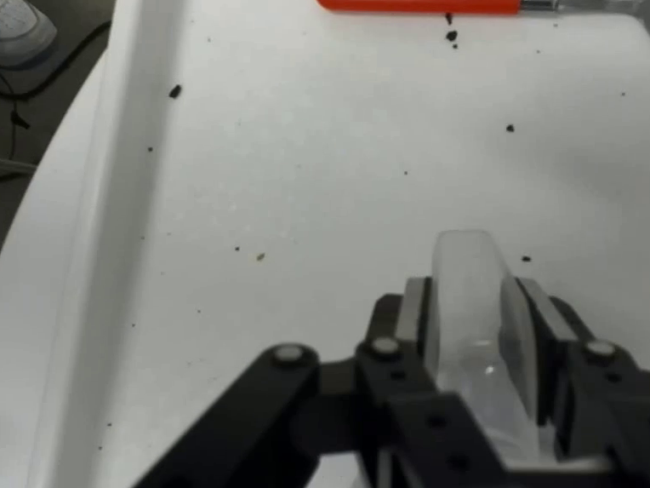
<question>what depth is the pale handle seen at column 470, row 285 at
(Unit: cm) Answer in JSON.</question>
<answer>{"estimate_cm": 16.4}</answer>
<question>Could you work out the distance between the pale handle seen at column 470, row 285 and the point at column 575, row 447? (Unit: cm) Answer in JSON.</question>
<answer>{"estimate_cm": 5.2}</answer>
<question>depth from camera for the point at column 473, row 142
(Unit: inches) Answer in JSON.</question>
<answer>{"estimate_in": 10.1}</answer>
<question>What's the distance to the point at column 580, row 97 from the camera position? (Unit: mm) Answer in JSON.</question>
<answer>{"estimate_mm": 249}</answer>
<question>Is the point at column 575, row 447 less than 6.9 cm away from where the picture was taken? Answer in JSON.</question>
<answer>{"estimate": false}</answer>
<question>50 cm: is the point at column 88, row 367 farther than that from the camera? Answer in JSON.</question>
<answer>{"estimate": false}</answer>
